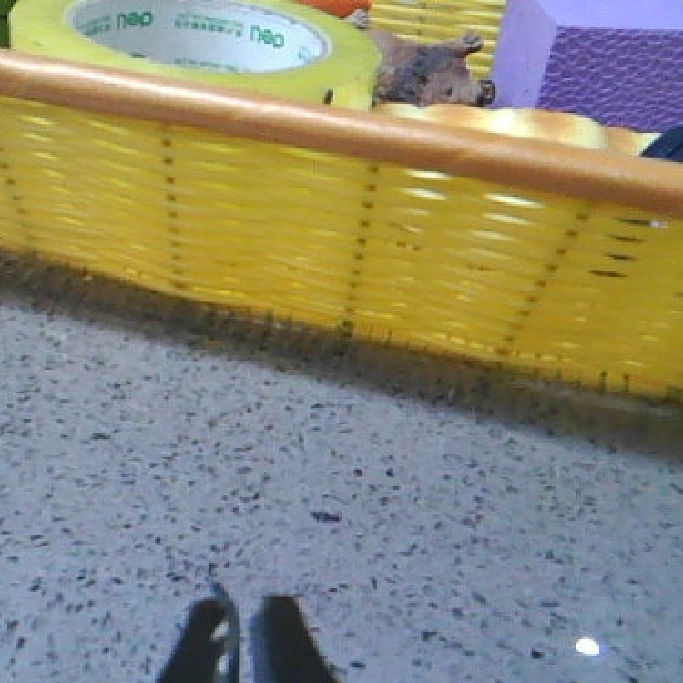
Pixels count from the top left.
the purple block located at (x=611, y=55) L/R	Right
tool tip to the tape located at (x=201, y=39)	25.5 cm
